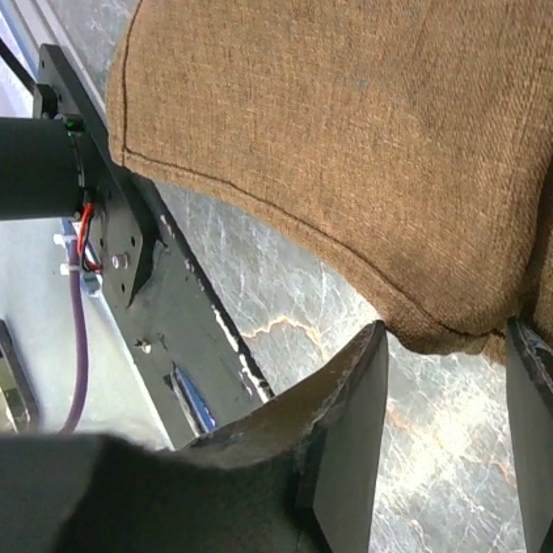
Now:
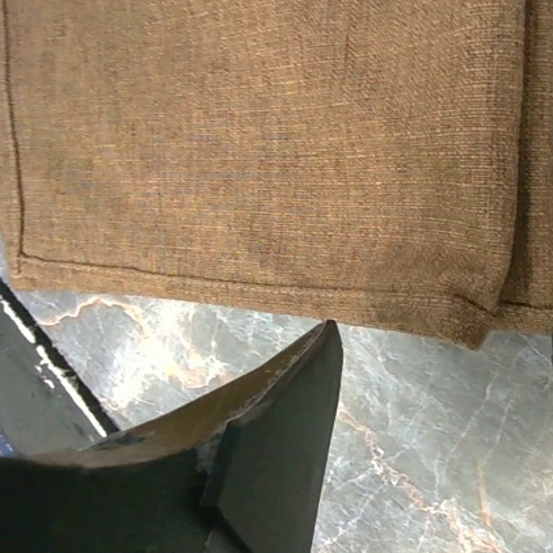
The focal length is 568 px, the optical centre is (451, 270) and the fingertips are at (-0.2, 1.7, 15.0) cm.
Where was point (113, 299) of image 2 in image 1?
[296, 318]
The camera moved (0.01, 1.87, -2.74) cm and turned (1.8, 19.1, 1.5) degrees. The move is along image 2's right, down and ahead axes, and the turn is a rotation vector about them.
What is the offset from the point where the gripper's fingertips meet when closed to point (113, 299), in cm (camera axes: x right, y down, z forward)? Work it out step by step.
In image 1: (296, 318)
Lens distortion: small
Corrected for the turn = (296, 318) rotated by (-1.8, -19.1, -1.5) degrees = (63, 353)
Disparity in y = 353 - 299 = 54 px
Pixels from centre = 353 - 270 = 83 px
Depth = (focal length * move down - pixels from centre * move ahead) / disparity = (568 * 1.87 - 83 * (-2.74)) / 54 = (1062.16 - (-227.42)) / 54 = 1289.58 / 54 = 23.9 cm
Right of the camera ~ -14.4 cm
Down from the camera ~ 1.2 cm
Offset = (right, down, depth) - fingertips = (-14.4, 1.2, 23.9) - (-0.2, 1.7, 15.0) = (-14.2, -0.5, 8.9) cm
If I closed now, would that point be between the fingertips? no
